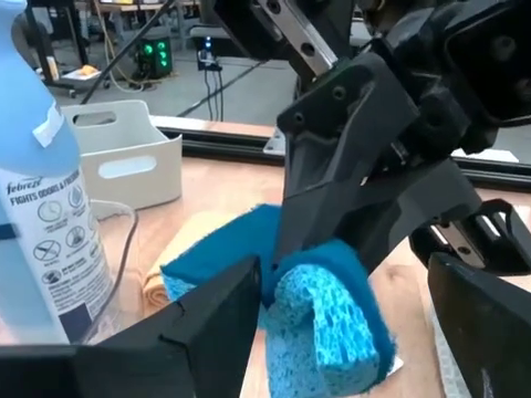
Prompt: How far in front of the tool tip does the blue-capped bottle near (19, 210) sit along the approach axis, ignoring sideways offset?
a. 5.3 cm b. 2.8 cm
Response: a

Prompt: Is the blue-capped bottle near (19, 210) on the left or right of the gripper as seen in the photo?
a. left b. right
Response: a

